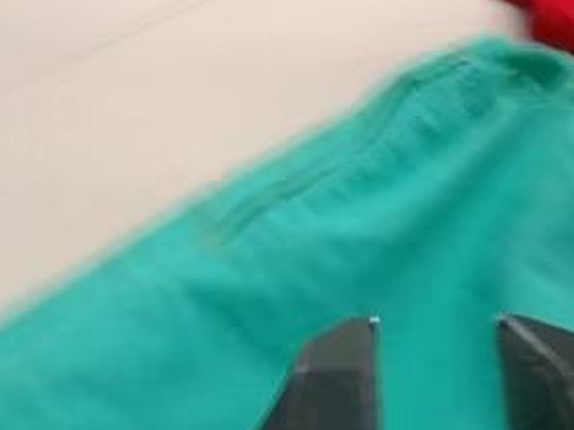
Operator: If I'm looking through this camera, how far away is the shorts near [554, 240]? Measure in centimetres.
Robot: roughly 26 cm
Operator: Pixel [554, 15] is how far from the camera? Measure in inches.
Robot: roughly 17 in
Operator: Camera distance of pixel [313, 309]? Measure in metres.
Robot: roughly 0.23 m
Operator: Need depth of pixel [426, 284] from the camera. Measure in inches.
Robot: roughly 10 in
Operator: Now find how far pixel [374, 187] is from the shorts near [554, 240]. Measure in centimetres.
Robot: roughly 7 cm
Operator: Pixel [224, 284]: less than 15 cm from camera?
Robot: no
